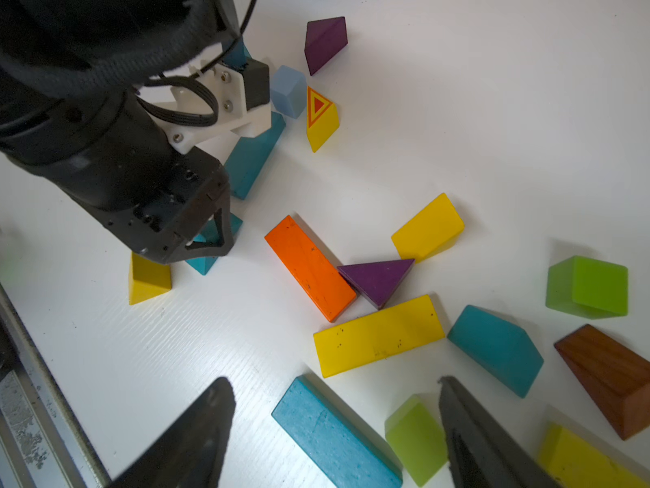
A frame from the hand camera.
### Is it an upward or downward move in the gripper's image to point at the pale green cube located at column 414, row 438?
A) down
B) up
A

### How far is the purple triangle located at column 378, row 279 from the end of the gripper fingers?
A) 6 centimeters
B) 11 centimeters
B

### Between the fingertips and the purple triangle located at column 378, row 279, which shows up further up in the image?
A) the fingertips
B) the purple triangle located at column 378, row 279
B

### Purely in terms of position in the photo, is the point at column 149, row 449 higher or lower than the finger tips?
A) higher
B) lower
B

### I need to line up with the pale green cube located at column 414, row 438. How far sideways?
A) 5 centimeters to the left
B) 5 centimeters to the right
B

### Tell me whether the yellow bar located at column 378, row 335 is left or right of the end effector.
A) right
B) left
A

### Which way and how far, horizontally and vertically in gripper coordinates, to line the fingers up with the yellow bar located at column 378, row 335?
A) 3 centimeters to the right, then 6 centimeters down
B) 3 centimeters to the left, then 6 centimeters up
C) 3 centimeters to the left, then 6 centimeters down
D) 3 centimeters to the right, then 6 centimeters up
A

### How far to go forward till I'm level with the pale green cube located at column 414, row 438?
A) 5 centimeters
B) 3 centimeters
B

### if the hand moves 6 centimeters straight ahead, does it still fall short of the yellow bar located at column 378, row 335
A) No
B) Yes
B

